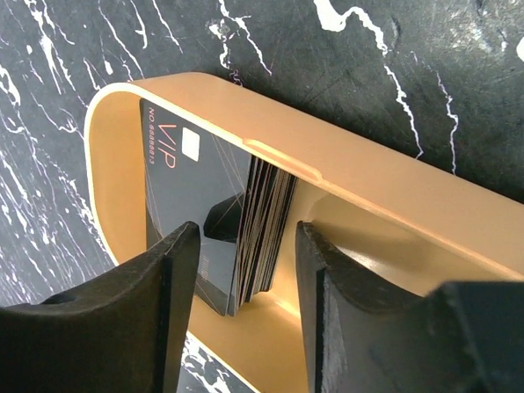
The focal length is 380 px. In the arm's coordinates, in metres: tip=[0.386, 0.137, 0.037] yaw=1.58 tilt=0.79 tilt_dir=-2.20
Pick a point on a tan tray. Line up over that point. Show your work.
Tan tray: at (428, 228)
Going straight down, the gripper lands at: (245, 231)
Error right in the picture ≈ 0.069 m
Error up in the picture ≈ 0.036 m
Picture right, in the arm's axes = (cos(yaw), sin(yaw)) = (cos(1.58), sin(1.58)) = (-0.009, 1.000)
Picture up, in the arm's axes = (-sin(yaw), cos(yaw)) = (-1.000, -0.009)
Move = error right × picture right + error up × picture up = 0.069 × (-0.009, 1.000) + 0.036 × (-1.000, -0.009) = (-0.037, 0.069) m
Target = tip + move = (0.386, 0.137) + (-0.037, 0.069) = (0.349, 0.206) m
Distance to move = √((-0.037)² + 0.069²) = 0.078 m
Lined up to begin with (within 0.02 m)? 0.078 ≥ 0.02, so no
